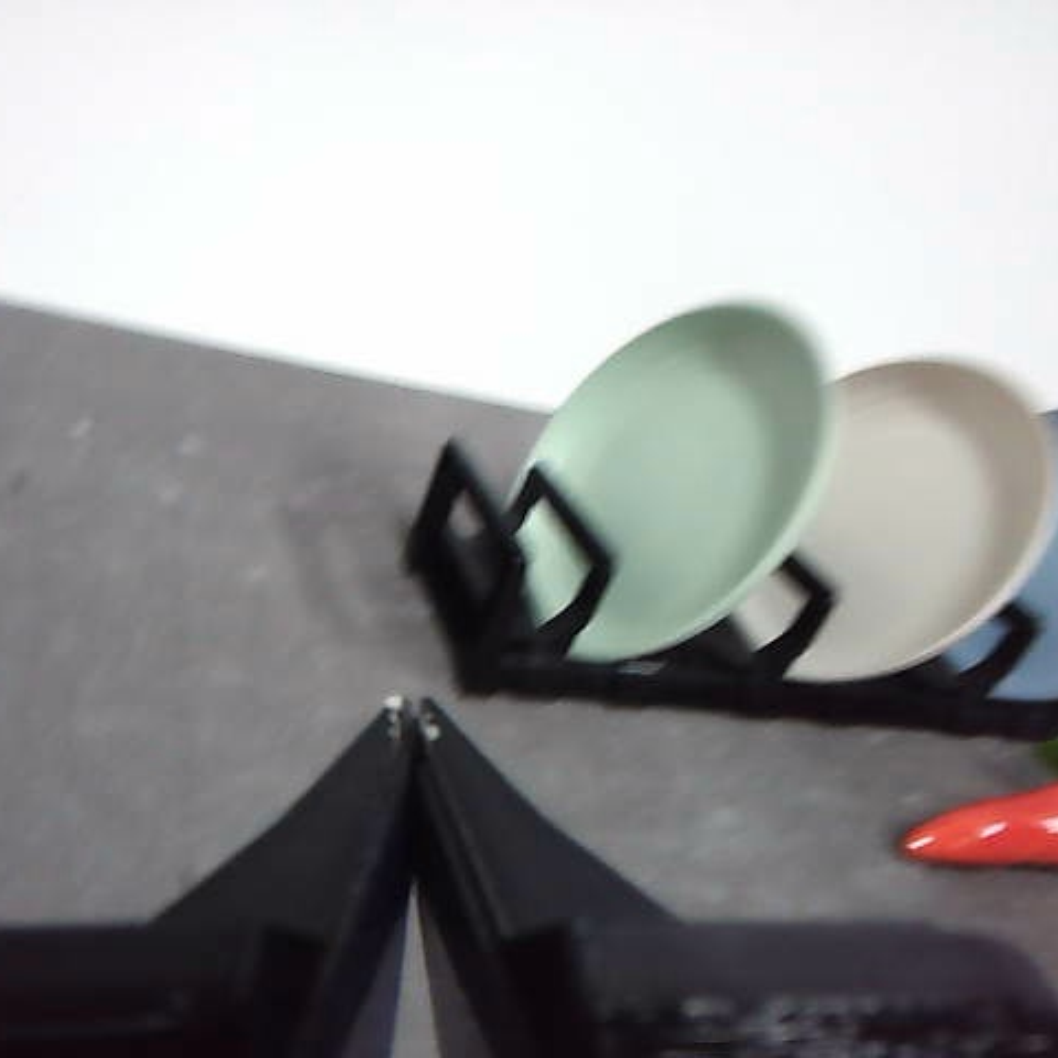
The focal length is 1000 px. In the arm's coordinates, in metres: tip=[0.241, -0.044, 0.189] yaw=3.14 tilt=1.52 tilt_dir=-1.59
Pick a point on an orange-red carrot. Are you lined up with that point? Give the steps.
Orange-red carrot: pixel (1015, 829)
Where the gripper would land if lowered vertically: below the picture
Gap right in the picture: about 0.335 m
Gap up in the picture: about 0.259 m
Picture right, in the arm's axes = (cos(yaw), sin(yaw)) = (cos(3.14), sin(3.14)) = (-1.000, 0.002)
Picture up, in the arm's axes = (-sin(yaw), cos(yaw)) = (-0.002, -1.000)
Move = gap right * picture right + gap up * picture up = 0.335 * (-1.000, 0.002) + 0.259 * (-0.002, -1.000) = (-0.336, -0.258) m
Target = tip + move = (0.241, -0.044) + (-0.336, -0.258) = (-0.095, -0.302) m
Distance to move = sqrt((-0.336)^2 + (-0.258)^2) = 0.424 m
Lined up (within 0.02 m)? 0.424 >= 0.02, so no
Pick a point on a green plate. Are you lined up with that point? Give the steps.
Green plate: pixel (686, 505)
Where the gripper would land if lowered vertically: below the picture
Gap right in the picture: about 0.169 m
Gap up in the picture: about 0.366 m
Picture right, in the arm's axes = (cos(yaw), sin(yaw)) = (cos(3.14), sin(3.14)) = (-1.000, 0.002)
Picture up, in the arm's axes = (-sin(yaw), cos(yaw)) = (-0.002, -1.000)
Move = gap right * picture right + gap up * picture up = 0.169 * (-1.000, 0.002) + 0.366 * (-0.002, -1.000) = (-0.170, -0.366) m
Target = tip + move = (0.241, -0.044) + (-0.170, -0.366) = (0.071, -0.410) m
Distance to move = sqrt((-0.170)^2 + (-0.366)^2) = 0.404 m
Lined up (within 0.02 m)? 0.404 >= 0.02, so no
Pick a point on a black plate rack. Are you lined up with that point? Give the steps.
Black plate rack: pixel (497, 580)
Where the gripper would land if lowered vertically: below the picture
Gap right in the picture: about 0.074 m
Gap up in the picture: about 0.299 m
Picture right, in the arm's axes = (cos(yaw), sin(yaw)) = (cos(3.14), sin(3.14)) = (-1.000, 0.002)
Picture up, in the arm's axes = (-sin(yaw), cos(yaw)) = (-0.002, -1.000)
Move = gap right * picture right + gap up * picture up = 0.074 * (-1.000, 0.002) + 0.299 * (-0.002, -1.000) = (-0.075, -0.299) m
Target = tip + move = (0.241, -0.044) + (-0.075, -0.299) = (0.166, -0.343) m
Distance to move = sqrt((-0.075)^2 + (-0.299)^2) = 0.308 m
Lined up (within 0.02 m)? 0.308 >= 0.02, so no
